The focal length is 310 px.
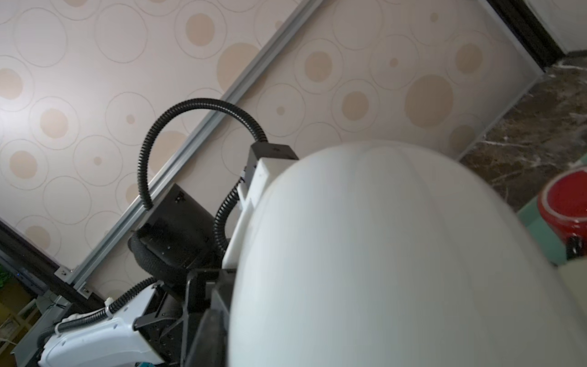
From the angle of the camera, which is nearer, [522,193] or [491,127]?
[522,193]

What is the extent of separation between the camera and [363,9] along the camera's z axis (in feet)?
2.007

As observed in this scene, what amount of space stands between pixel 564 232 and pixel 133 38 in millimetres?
679

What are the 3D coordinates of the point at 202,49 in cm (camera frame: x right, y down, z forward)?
(-18.2, -25.0, 56.6)

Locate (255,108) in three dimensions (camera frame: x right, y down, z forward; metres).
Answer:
(-0.081, -0.147, 0.622)

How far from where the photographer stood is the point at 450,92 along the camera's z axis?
0.699 metres

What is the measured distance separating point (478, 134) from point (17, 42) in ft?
3.174

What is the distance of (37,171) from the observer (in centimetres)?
55.9

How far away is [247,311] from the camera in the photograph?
7.3 cm

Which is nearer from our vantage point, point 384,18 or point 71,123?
point 71,123

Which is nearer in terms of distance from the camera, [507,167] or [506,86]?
[507,167]

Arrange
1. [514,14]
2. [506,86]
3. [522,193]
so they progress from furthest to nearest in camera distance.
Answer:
[506,86] > [514,14] > [522,193]

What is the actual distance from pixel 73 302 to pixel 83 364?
38.4 cm

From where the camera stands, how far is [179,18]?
541 mm

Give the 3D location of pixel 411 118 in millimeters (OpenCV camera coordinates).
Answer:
(244, -134, 698)

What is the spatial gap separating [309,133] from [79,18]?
0.507 metres

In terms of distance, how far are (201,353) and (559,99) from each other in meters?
0.719

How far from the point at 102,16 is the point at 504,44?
32.04 inches

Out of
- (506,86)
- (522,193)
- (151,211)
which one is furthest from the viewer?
(506,86)

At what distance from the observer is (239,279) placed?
0.084m

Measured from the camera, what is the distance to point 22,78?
0.504m

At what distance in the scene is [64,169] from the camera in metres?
0.569

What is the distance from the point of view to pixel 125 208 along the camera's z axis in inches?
24.39
